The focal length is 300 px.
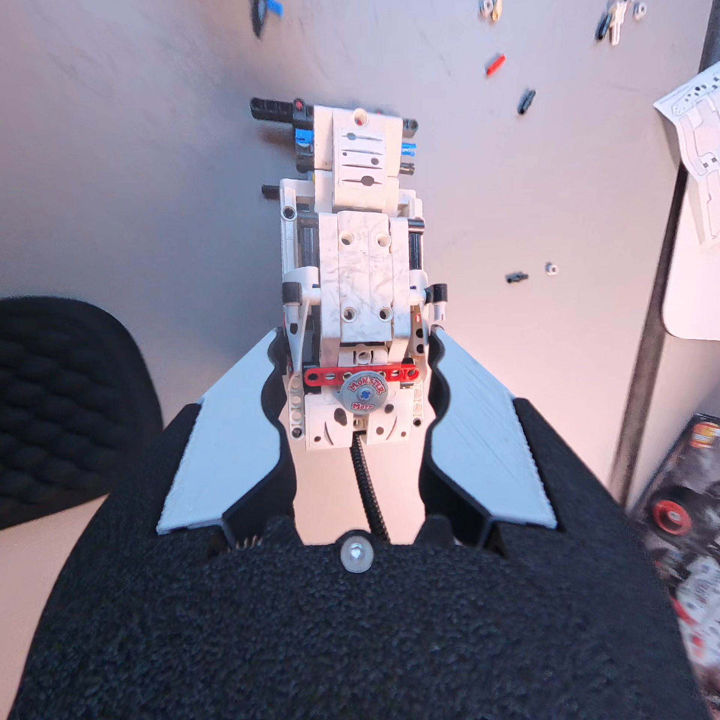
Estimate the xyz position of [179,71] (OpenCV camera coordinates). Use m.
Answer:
(-0.106, -0.169, 0.177)

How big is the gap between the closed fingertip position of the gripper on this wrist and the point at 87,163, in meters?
0.19

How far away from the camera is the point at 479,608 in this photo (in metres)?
0.04

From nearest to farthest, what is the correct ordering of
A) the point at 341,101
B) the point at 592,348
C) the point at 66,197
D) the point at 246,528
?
the point at 246,528, the point at 66,197, the point at 341,101, the point at 592,348

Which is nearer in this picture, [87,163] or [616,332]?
[87,163]

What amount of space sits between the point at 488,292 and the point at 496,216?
0.06m

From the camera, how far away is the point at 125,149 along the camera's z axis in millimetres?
176

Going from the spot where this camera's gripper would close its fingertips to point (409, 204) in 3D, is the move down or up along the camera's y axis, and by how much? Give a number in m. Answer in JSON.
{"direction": "up", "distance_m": 0.063}

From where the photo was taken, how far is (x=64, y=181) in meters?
0.17

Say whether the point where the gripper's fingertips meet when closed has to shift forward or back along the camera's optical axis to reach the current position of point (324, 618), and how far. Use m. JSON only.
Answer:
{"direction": "back", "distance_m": 0.108}

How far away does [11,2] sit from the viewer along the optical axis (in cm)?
15.7

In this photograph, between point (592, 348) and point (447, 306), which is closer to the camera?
point (447, 306)

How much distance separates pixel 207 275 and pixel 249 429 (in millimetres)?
151

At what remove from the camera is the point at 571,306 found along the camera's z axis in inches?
10.11

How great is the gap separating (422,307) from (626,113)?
0.27m

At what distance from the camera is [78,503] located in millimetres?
180

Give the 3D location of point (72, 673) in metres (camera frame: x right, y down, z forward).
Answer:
(-0.040, 0.044, 0.042)

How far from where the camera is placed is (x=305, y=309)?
0.13 metres

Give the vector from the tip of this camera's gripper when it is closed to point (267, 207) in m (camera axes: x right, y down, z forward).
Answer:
(-0.060, -0.085, 0.044)

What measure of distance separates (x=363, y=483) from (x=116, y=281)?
189 millimetres

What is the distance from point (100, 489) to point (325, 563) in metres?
0.20

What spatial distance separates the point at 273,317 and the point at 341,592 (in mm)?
182

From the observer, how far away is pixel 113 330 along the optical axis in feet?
0.59

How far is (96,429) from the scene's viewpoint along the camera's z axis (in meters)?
0.17

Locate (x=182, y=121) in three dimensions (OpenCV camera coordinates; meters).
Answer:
(-0.106, -0.143, 0.180)

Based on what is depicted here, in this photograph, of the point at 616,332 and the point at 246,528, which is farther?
the point at 616,332

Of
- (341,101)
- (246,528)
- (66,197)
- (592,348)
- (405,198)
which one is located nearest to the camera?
(246,528)
